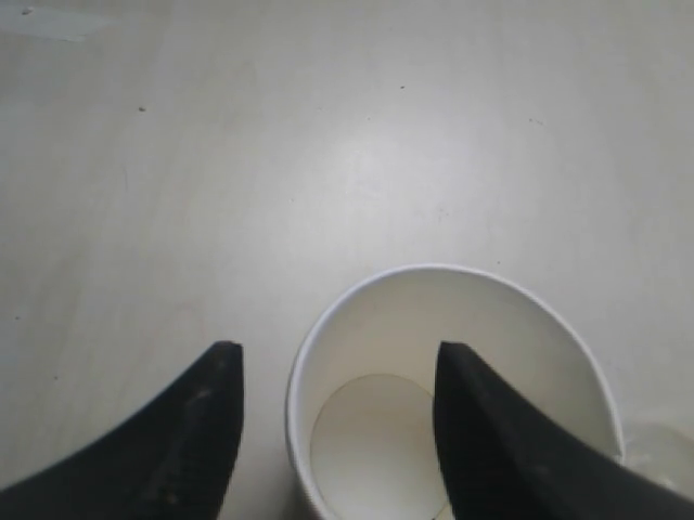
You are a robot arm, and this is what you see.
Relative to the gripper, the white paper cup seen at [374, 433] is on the right.
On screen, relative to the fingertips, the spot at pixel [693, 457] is lower.
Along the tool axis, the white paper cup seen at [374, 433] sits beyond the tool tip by 5 cm.
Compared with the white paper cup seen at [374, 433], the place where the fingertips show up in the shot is higher.
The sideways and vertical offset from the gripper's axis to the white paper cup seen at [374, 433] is 1 cm right and 6 cm down.
